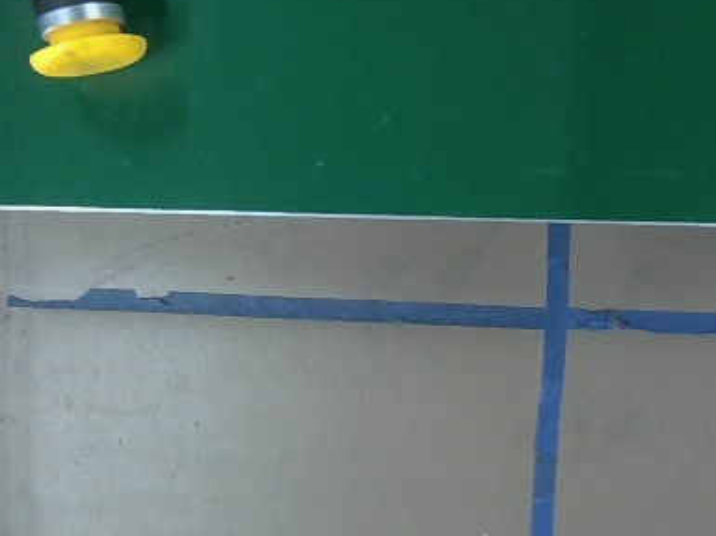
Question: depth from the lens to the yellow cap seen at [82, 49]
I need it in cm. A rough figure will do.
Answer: 29

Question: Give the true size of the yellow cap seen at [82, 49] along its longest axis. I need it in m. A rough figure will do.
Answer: 0.04

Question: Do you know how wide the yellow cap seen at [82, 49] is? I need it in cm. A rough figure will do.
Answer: 2

